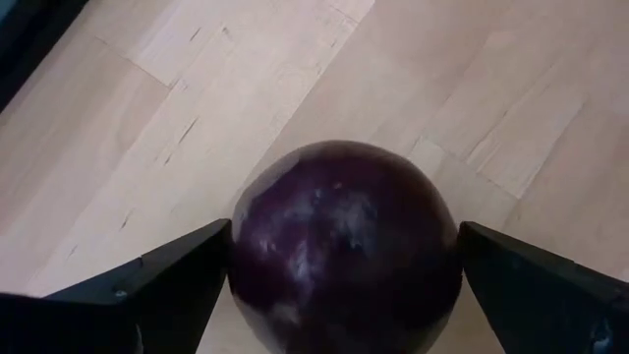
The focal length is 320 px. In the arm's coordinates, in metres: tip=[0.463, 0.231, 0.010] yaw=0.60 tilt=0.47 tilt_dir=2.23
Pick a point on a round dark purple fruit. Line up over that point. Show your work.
Round dark purple fruit: pixel (343, 245)
Spot straight below the gripper: (346, 235)
Error right in the picture ≈ -0.003 m
Error up in the picture ≈ -0.001 m
Picture right, in the arm's axes = (cos(yaw), sin(yaw)) = (cos(0.60), sin(0.60)) = (0.825, 0.565)
Picture up, in the arm's axes = (-sin(yaw), cos(yaw)) = (-0.565, 0.825)
Move = error right * picture right + error up * picture up = -0.003 * (0.825, 0.565) + (-0.001) * (-0.565, 0.825) = (-0.002, -0.003) m
New position = tip + move = (0.463, 0.231) + (-0.002, -0.003) = (0.461, 0.228) m
Length of the move = sqrt((-0.002)^2 + (-0.003)^2) = 0.004 m
Lined up already (within 0.02 m)? 0.004 < 0.02, so yes
